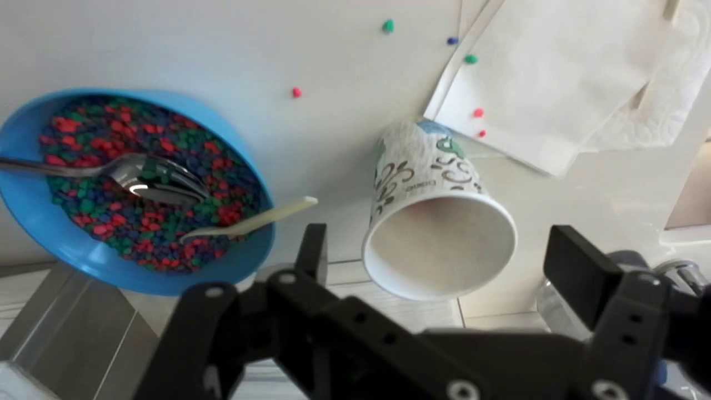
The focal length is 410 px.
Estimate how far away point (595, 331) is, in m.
0.087
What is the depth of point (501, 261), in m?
0.243
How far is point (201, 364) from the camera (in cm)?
8.3
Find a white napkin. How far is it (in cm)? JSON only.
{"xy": [555, 84], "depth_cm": 28.8}
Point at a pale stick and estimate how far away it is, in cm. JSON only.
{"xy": [283, 214], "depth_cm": 25.8}
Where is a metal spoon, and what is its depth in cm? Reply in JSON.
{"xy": [150, 191], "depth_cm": 28.9}
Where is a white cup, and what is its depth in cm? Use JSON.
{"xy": [416, 161], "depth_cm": 24.4}
